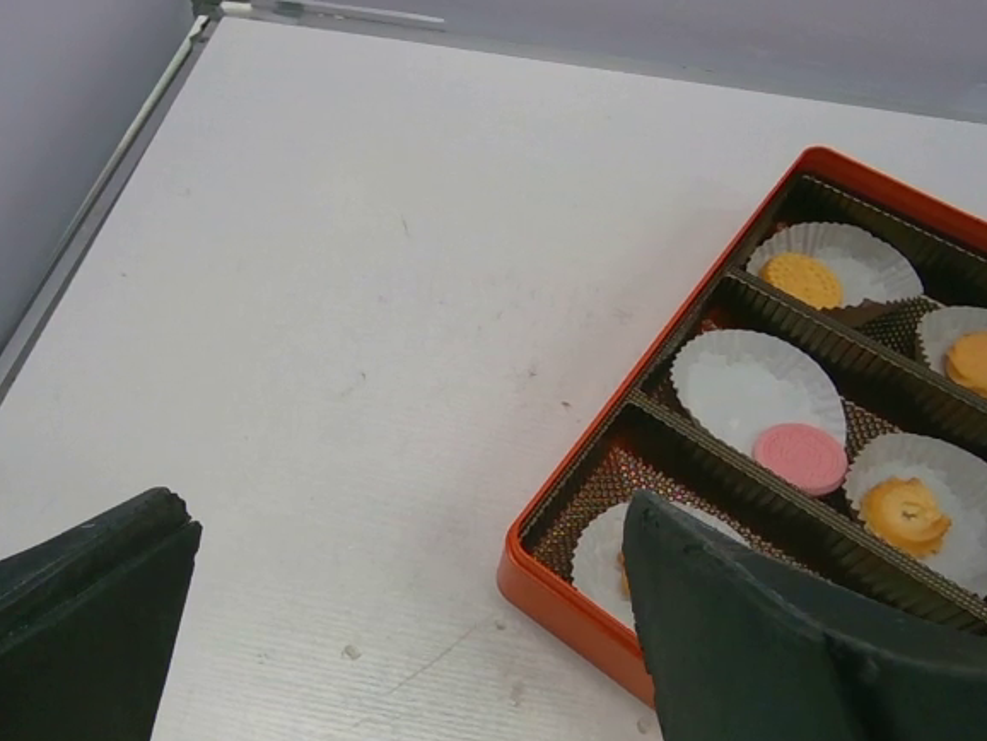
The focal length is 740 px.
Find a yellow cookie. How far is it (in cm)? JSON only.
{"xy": [794, 272], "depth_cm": 44.0}
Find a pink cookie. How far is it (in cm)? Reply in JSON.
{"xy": [794, 448], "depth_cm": 38.2}
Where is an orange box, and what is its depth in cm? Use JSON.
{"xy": [986, 268], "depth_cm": 41.3}
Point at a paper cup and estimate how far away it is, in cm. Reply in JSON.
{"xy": [986, 538], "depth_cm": 36.1}
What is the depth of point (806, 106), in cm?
54.1
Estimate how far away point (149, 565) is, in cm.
12.6
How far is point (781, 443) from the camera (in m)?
0.385
